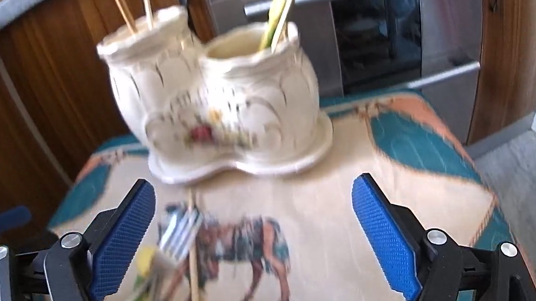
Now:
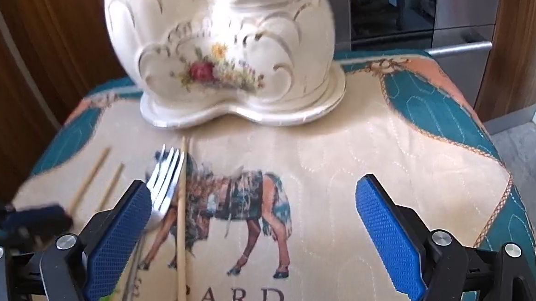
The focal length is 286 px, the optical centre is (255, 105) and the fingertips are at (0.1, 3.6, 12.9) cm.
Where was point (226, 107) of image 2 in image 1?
[226, 162]
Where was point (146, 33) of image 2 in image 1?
[150, 103]
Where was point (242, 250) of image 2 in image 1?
[248, 287]
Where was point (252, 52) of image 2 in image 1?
[245, 117]
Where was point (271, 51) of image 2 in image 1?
[260, 114]
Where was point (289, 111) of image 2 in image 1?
[283, 162]
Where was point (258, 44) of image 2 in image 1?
[249, 110]
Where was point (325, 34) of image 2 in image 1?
[309, 91]
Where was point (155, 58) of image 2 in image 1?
[160, 125]
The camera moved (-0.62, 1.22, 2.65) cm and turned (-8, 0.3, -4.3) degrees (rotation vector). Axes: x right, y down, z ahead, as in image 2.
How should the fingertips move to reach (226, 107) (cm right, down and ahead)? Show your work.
In image 1: (226, 162)
Lens distortion: too large to triangulate
Estimated depth ≈ 22.9 cm
Right of the camera = (x - centre x) * depth / focal length = (226 - 255) * 22.9 / 286 = -2.3 cm
Down from the camera = (y - centre y) * depth / focal length = (107 - 105) * 22.9 / 286 = 0.2 cm
From the fingertips = (right, down, depth) - fingertips = (-2.3, 0.2, 22.9) - (0.1, 3.6, 12.9) = (-2.4, -3.4, 10.0) cm
Would the fingertips close on that exact spot? no
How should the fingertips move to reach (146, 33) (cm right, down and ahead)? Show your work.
In image 1: (150, 103)
Lens distortion: too large to triangulate
Estimated depth ≈ 17.8 cm
Right of the camera ≈ -7.3 cm
Down from the camera ≈ -4.8 cm
From the fingertips = (right, down, depth) - fingertips = (-7.3, -4.8, 17.8) - (0.1, 3.6, 12.9) = (-7.4, -8.4, 4.9) cm
Would the fingertips close on that exact spot? no
